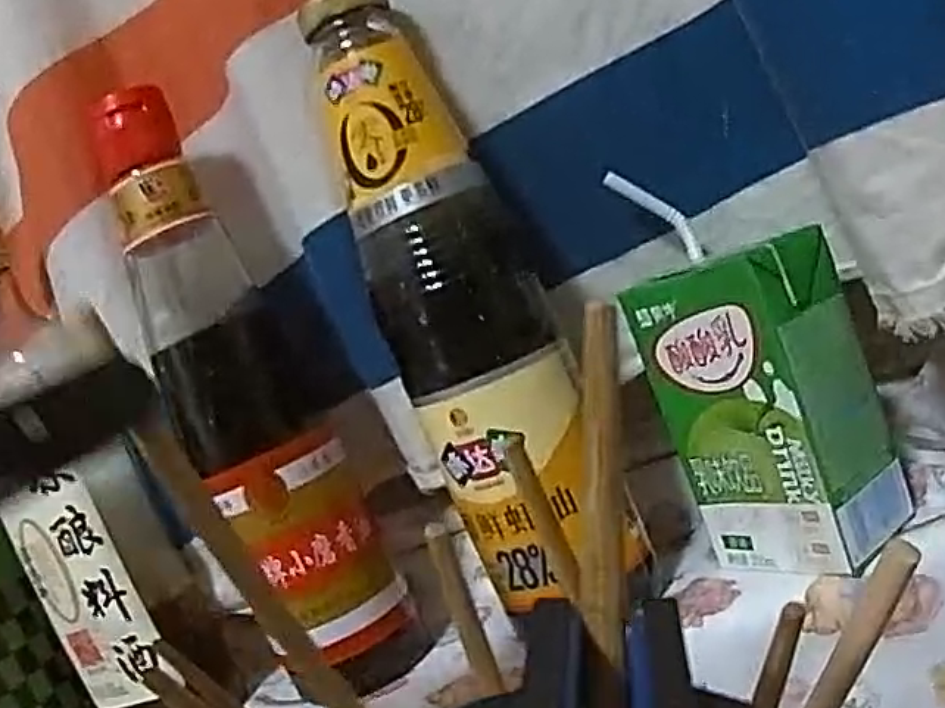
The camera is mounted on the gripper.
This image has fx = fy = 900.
Should a person facing the camera turn left to look at the green milk carton at <751, 356>?
yes

To slide the green milk carton at <751, 356> to the horizontal centre of the photo, which way should it move, right or left?
left

